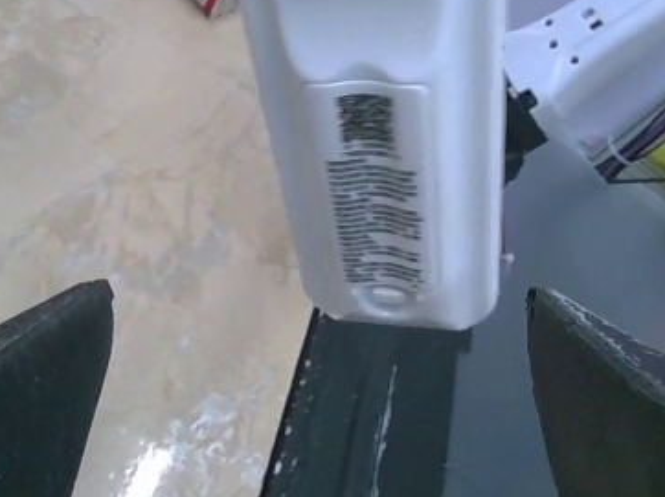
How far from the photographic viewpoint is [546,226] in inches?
27.64

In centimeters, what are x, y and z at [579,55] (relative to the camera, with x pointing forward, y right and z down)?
(45.8, 16.3, -12.7)

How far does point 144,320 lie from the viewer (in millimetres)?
417

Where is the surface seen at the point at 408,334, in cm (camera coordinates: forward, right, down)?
(51.7, 5.5, 6.1)

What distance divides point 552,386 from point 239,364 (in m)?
0.324

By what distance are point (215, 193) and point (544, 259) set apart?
33.1cm

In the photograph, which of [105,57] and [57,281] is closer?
[57,281]

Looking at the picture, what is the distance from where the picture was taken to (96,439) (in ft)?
1.209

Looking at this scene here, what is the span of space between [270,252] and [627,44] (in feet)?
0.903

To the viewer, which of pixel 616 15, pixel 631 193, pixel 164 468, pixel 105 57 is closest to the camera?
pixel 164 468

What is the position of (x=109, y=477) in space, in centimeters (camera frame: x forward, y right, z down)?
(36.2, -10.9, 11.1)

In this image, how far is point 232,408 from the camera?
42.0cm

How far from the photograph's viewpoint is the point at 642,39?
1.474 feet

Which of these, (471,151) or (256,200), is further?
(256,200)

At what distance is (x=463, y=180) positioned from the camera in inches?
5.44

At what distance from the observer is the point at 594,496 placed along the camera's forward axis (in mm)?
110

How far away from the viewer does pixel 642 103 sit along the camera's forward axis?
0.786 m

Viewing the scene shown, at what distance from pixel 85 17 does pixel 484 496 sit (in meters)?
0.435

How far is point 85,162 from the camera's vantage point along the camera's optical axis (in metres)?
0.451

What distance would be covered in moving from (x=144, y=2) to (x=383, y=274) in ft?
1.608

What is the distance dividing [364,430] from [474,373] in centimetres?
11.9

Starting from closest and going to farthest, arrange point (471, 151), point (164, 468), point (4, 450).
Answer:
point (4, 450) → point (471, 151) → point (164, 468)
